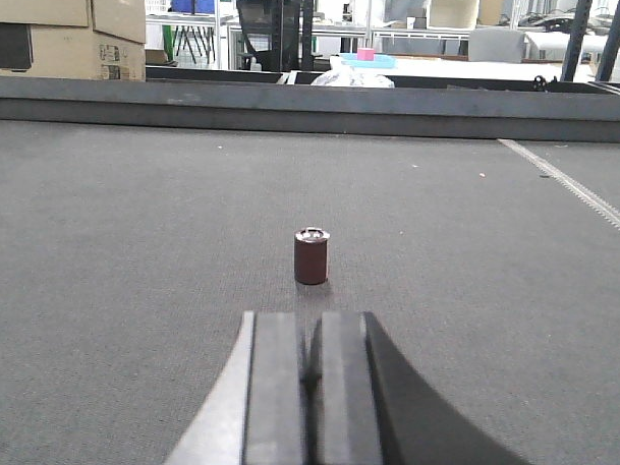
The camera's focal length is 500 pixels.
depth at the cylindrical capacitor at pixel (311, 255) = 42.8 cm.
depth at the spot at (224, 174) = 68.7 cm.
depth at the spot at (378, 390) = 8.8 cm.
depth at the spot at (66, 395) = 31.4 cm.
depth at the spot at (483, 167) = 75.7 cm.
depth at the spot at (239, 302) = 40.7 cm.
